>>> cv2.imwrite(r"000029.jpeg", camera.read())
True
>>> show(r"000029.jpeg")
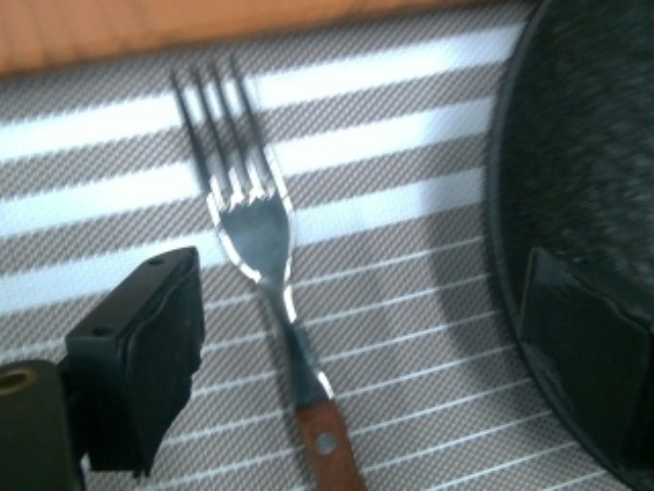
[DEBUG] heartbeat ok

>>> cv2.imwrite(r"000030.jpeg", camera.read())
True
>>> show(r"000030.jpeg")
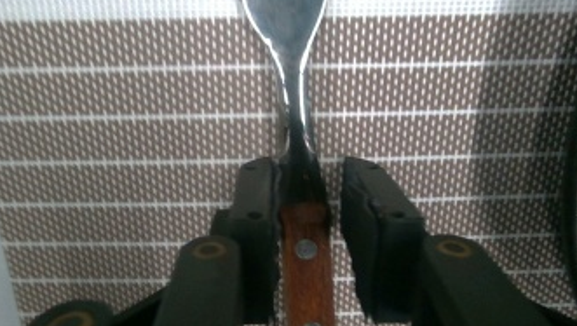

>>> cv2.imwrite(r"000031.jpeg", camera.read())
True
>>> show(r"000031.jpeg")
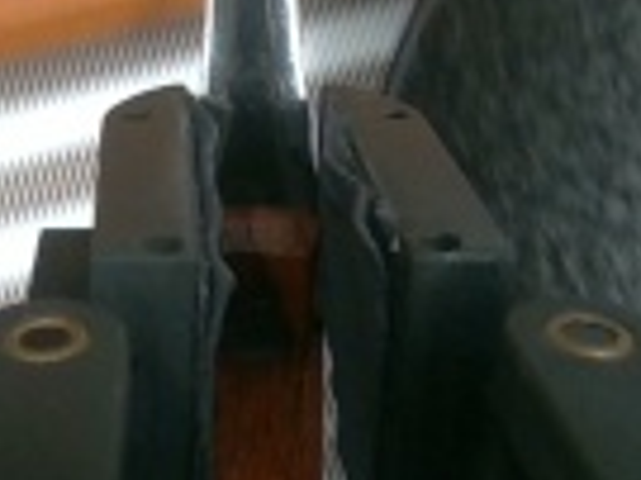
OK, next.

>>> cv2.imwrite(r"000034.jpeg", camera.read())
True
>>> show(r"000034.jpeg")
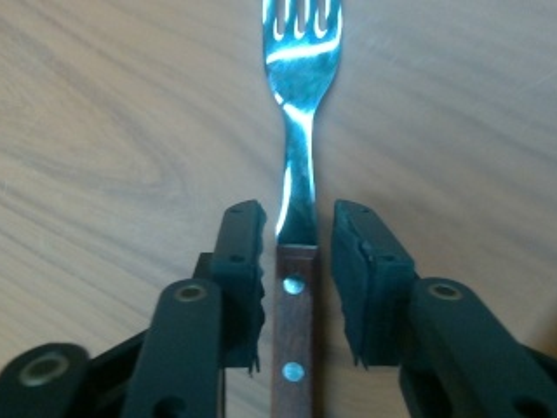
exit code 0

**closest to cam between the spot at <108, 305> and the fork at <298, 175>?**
Going with the fork at <298, 175>.

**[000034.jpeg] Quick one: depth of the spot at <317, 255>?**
Estimated at 0.098 metres.

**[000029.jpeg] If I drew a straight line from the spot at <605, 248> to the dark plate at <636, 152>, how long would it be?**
About 0.034 metres apart.

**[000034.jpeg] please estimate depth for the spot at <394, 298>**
That's 0.073 metres.

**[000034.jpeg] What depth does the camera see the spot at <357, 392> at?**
That's 0.120 metres.

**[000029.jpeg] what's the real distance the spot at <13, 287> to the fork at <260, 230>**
Just about 0.076 metres.

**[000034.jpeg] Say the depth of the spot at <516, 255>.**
The spot at <516, 255> sits about 0.109 metres away.

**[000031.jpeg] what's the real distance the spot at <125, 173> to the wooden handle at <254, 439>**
Estimated: 0.027 metres.

